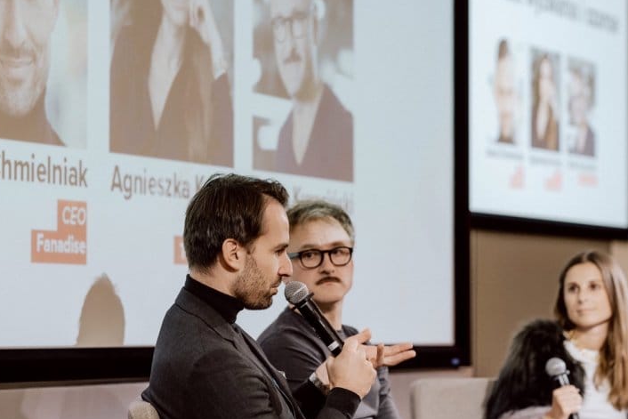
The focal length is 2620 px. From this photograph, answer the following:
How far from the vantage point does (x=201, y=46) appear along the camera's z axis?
7965 millimetres

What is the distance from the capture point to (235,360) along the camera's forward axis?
200 inches

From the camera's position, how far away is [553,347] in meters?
8.72

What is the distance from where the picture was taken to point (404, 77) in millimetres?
9764

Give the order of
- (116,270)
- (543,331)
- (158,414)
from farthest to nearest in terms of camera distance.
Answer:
(543,331)
(116,270)
(158,414)

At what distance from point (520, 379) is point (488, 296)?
2499 millimetres

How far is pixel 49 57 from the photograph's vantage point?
7.03m

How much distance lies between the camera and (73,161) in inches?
282

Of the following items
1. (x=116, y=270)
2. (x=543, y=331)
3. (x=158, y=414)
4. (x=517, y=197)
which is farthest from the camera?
(x=517, y=197)

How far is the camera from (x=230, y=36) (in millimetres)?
8188

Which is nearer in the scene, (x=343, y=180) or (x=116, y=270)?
(x=116, y=270)

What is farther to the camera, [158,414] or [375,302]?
[375,302]

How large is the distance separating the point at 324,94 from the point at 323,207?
1.87m

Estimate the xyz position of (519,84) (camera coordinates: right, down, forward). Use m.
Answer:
(0.91, -0.55, 11.55)

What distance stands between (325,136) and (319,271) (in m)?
2.01

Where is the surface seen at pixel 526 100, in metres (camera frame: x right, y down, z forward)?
(0.94, -0.48, 11.63)

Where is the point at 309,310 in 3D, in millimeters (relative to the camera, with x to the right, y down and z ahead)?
(-11, 217, 5659)

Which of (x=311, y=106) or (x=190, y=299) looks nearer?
(x=190, y=299)

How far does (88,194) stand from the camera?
7.24m

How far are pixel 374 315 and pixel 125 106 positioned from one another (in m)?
2.10

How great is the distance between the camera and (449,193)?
1020 cm

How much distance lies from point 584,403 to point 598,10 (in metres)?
4.32

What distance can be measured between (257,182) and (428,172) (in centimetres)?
456
